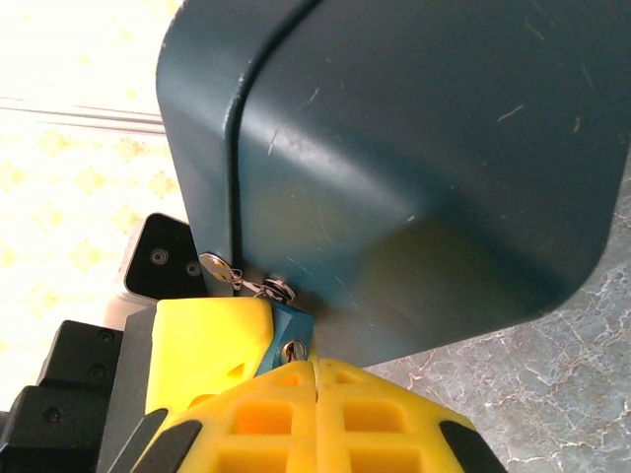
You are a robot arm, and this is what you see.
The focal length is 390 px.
How much is the distance from the spot at (56, 391) to the spot at (59, 255), in cm? Reply in plain English.
I get 62.4 cm.
Of the spot at (587, 333) and the spot at (59, 255), which is a longer way from the camera? Reply in plain English.
Probably the spot at (59, 255).
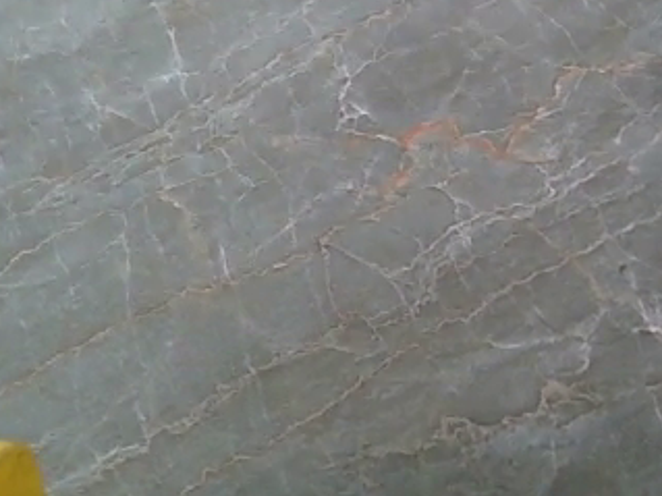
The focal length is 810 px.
How much is the distance from the spot at (119, 434) to the spot at (71, 457), in cm? Reply in plain English.
I get 1.1 cm.
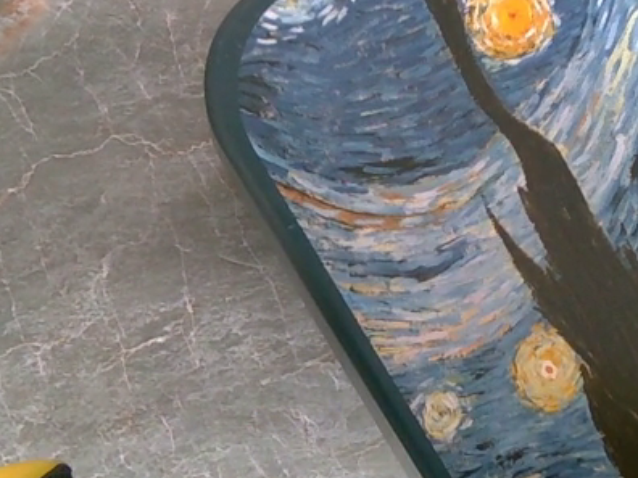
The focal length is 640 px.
How much is the distance from the spot at (337, 459) to the spot at (437, 153), in cm? Reply in plain English.
I get 9.6 cm.
